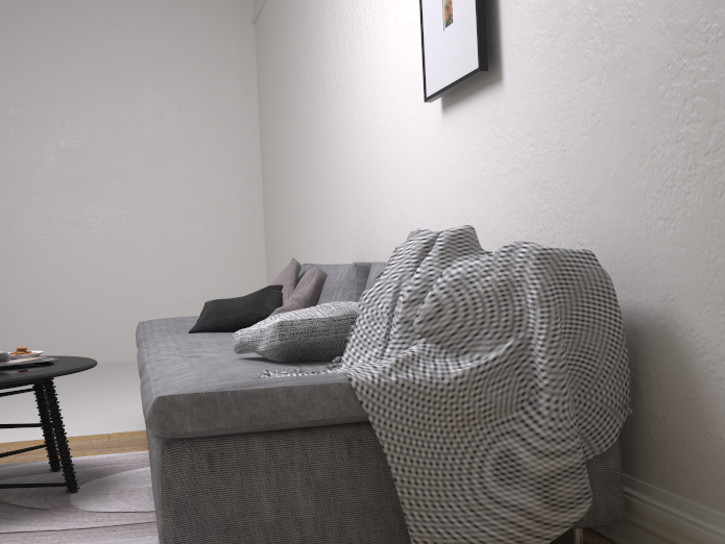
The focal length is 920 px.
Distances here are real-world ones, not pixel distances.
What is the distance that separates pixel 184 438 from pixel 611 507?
101 cm

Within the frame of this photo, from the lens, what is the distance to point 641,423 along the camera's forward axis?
7.40 ft

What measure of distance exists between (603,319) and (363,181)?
2708 mm

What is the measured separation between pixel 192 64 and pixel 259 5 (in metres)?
0.83

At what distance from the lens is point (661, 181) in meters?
2.11

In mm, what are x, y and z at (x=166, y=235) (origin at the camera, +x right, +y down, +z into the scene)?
(-1705, -322, 8017)

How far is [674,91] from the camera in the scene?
2.05 m

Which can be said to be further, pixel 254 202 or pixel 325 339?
pixel 254 202

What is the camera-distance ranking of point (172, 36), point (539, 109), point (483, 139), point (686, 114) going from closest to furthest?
point (686, 114)
point (539, 109)
point (483, 139)
point (172, 36)

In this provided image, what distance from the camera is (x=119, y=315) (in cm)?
792

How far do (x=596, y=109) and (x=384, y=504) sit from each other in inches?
44.9

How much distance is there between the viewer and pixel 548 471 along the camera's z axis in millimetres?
1977

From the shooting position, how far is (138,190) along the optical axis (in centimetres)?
796

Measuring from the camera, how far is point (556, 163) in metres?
2.62

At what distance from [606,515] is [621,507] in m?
0.04

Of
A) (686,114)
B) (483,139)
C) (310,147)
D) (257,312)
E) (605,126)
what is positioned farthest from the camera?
(310,147)

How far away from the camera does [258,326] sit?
2904 millimetres

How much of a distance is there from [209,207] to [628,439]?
620 centimetres

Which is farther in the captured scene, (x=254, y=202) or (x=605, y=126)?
(x=254, y=202)

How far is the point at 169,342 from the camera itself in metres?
3.89

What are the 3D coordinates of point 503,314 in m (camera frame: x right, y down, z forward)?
(0.32, 0.10, 2.13)

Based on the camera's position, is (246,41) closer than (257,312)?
No

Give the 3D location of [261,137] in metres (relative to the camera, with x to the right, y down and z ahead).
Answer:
(-0.89, -1.19, 8.13)
